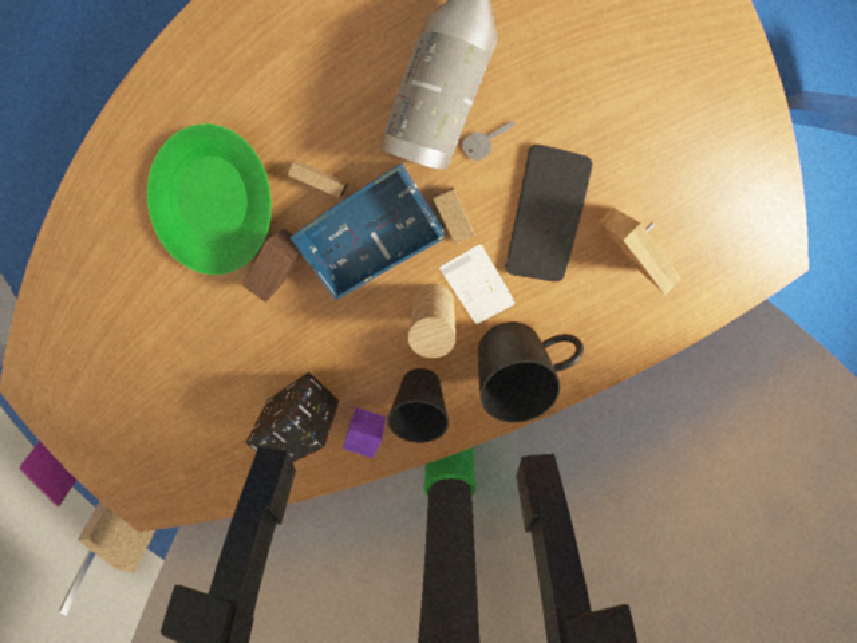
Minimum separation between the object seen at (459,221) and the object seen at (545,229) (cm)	4.1
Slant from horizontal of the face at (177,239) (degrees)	24
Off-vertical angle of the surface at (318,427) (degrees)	0
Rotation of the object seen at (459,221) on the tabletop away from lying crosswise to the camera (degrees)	64
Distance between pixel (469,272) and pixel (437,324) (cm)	9.1
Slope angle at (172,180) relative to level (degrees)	23
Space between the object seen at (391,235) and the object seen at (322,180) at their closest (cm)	0.5
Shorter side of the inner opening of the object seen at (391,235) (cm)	8.0
